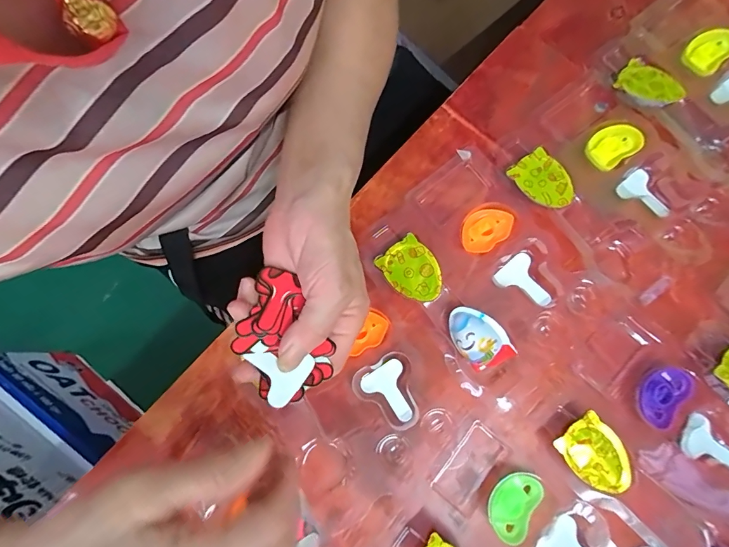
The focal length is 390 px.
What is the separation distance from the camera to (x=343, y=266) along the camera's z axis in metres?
0.225

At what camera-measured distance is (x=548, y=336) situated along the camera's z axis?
0.300 m

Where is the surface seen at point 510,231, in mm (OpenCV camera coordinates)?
(118, -34, 312)

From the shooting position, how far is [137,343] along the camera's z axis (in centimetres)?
100.1

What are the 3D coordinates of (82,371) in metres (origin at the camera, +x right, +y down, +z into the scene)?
(-0.680, 0.236, 0.929)

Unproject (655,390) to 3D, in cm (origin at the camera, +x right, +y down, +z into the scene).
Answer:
(21.7, 8.7, 28.8)

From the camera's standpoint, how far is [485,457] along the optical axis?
0.958ft

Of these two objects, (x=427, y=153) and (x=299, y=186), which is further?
(x=427, y=153)

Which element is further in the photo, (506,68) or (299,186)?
(506,68)

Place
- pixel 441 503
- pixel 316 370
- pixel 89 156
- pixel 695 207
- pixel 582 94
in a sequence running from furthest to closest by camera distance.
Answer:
1. pixel 582 94
2. pixel 695 207
3. pixel 441 503
4. pixel 316 370
5. pixel 89 156

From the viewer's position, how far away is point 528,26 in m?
0.368

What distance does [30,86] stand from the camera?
6.35 inches

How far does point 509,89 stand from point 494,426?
0.295 metres

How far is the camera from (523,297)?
309mm

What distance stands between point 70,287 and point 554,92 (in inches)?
45.10

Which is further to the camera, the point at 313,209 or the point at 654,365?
the point at 654,365

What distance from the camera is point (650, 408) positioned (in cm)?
28.6

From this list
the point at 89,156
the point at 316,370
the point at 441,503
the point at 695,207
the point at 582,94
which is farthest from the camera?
the point at 582,94

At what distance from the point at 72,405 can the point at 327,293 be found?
84.8cm

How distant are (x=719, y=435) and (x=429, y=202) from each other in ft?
0.924

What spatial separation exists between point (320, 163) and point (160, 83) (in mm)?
93

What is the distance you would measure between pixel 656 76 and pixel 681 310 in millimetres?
200

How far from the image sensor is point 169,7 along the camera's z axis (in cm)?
17.1
